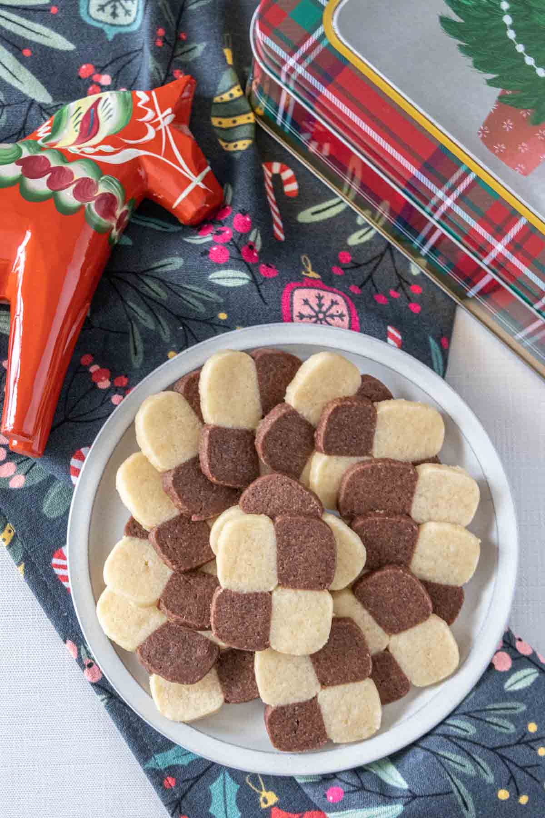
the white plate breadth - 21.0 centimetres.
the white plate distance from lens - 55.5 centimetres.
